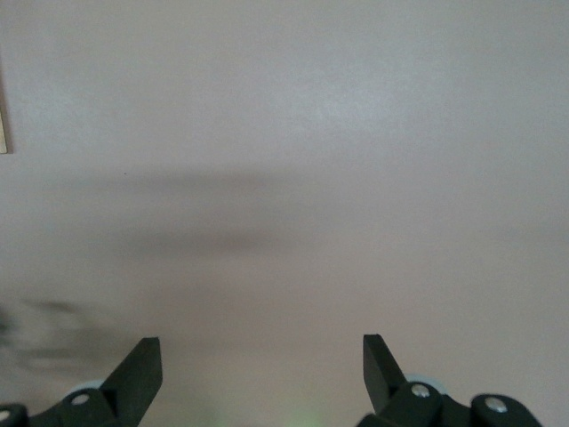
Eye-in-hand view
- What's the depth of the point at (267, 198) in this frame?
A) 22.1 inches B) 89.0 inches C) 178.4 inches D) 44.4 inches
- A
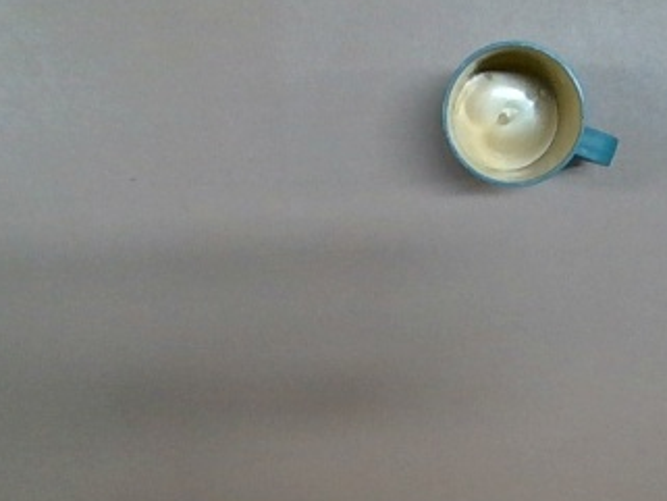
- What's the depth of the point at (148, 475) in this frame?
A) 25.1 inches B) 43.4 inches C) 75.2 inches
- A
